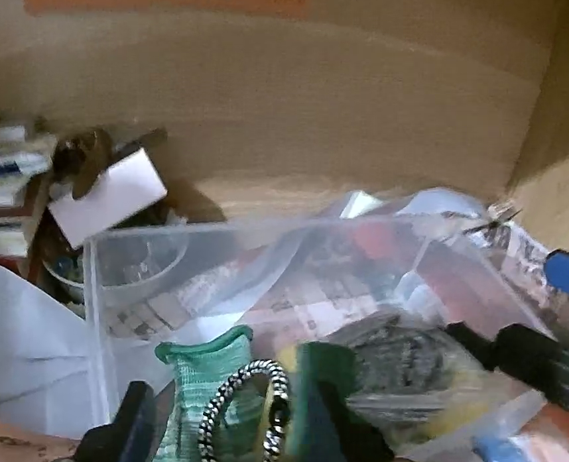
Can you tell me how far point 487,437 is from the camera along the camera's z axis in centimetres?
21.6

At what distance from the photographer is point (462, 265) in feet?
0.924

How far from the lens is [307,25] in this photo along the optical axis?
0.293 meters

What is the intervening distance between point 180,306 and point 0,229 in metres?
0.127

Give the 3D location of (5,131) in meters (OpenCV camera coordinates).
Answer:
(-0.170, -0.070, 0.207)

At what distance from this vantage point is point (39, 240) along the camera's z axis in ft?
0.738

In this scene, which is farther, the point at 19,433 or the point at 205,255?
the point at 205,255

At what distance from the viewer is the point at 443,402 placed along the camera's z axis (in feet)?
0.534

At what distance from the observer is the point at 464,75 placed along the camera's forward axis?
1.205 ft

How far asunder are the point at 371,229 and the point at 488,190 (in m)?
0.280

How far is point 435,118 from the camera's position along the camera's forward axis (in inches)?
15.21

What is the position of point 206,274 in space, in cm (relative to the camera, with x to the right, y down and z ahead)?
(-5.2, 2.9, 26.8)

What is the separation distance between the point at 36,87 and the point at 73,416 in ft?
0.737

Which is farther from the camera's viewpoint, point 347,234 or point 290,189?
point 290,189

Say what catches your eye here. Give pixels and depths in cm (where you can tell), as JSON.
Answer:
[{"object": "black-and-white braided ring", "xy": [247, 431]}, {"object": "small white box", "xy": [115, 193], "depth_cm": 23.7}, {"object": "clear plastic bin", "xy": [101, 325]}, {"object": "green mesh cloth", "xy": [194, 392]}]

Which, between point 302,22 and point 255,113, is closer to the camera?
point 302,22

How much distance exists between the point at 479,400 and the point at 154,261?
19.7cm

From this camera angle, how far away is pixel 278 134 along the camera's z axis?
33.9 centimetres
